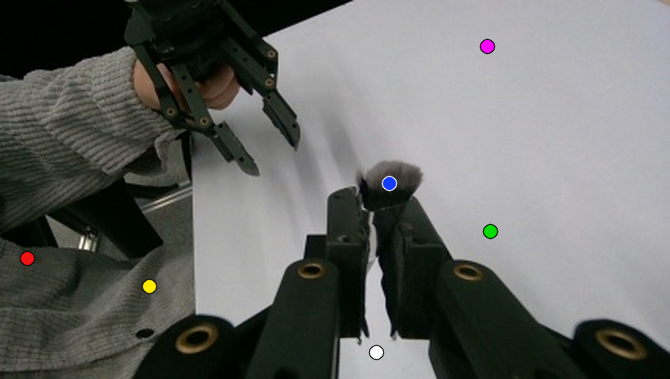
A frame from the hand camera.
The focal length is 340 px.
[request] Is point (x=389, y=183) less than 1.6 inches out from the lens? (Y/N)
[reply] N
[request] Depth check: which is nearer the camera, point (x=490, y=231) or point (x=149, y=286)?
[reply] point (x=490, y=231)
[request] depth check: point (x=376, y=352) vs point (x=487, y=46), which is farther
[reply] point (x=487, y=46)
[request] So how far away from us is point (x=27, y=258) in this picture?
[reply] ~13.9 inches
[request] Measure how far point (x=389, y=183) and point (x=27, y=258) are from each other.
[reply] ~16.9 inches
